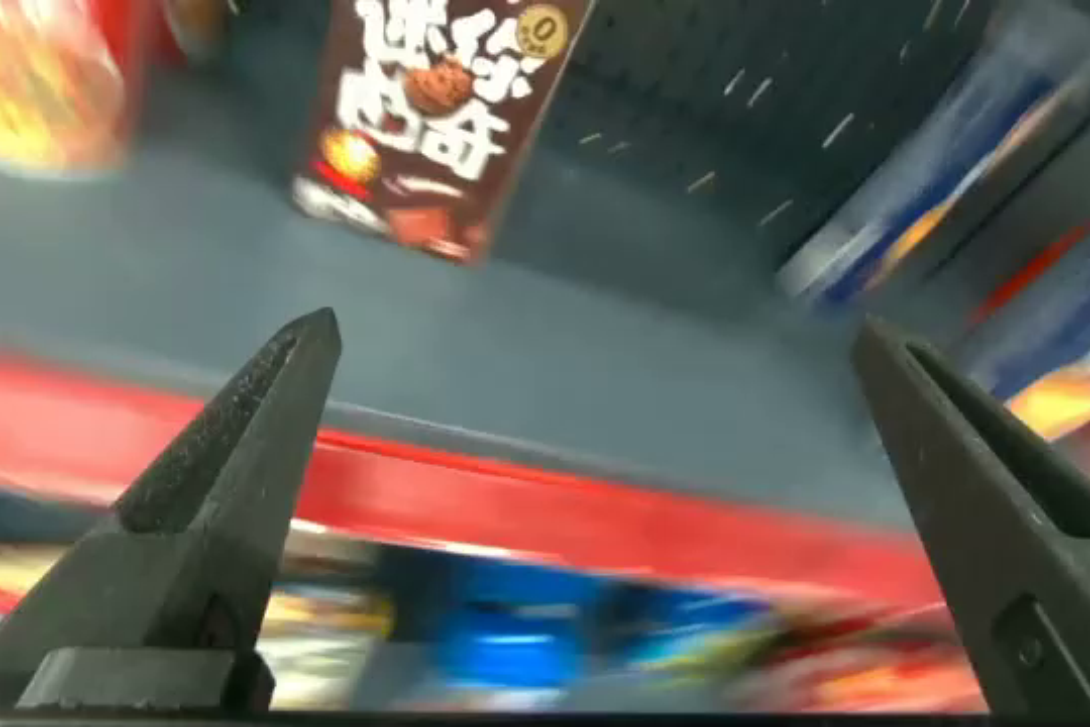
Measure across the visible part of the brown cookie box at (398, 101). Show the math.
True size ~ 8.5 cm
Edges: (321, 84), (534, 132)
Apparent size = sqrt((534 - 321)**2 + (132 - 84)**2) = 218 px
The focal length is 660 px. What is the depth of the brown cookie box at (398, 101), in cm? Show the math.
Depth = focal length * true size / apparent size = 660 * 8.5 / 218 = 25.7 cm
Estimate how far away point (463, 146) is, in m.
0.28
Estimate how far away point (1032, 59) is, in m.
0.36
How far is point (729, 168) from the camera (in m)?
0.51
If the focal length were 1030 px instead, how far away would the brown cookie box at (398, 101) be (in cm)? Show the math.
Depth = focal length * true size / apparent size = 1030 * 8.5 / 218 = 40.2 cm
